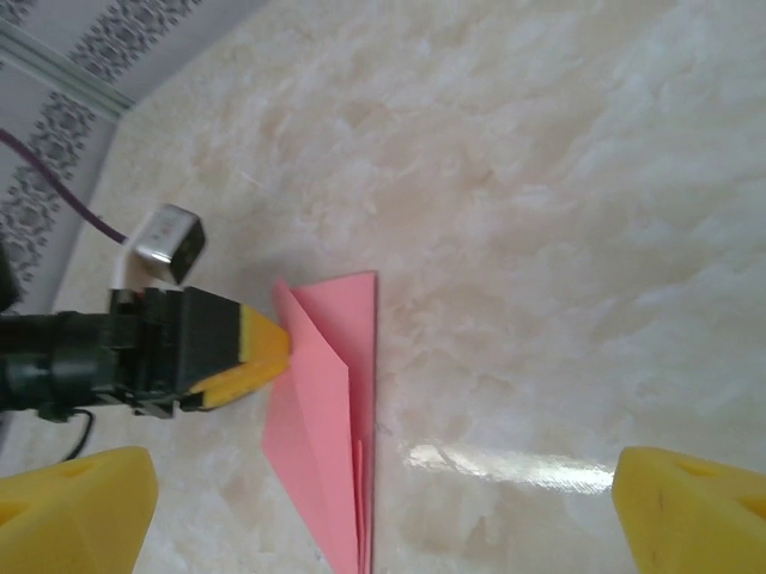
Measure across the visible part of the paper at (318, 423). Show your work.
Physical span ~ 16.0 cm
Edges: (316, 541), (321, 283)
Span in the image = sqrt((321 - 316)**2 + (541 - 283)**2) = 258 px
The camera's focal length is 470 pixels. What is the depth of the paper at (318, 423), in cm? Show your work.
Depth = focal length * physical span / span in the image = 470 * 16.0 / 258 = 29.1 cm
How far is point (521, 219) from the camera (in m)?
0.252
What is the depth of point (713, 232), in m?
0.194
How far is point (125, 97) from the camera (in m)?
0.795
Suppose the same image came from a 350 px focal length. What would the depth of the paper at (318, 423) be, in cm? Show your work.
Depth = focal length * physical span / span in the image = 350 * 16.0 / 258 = 21.7 cm
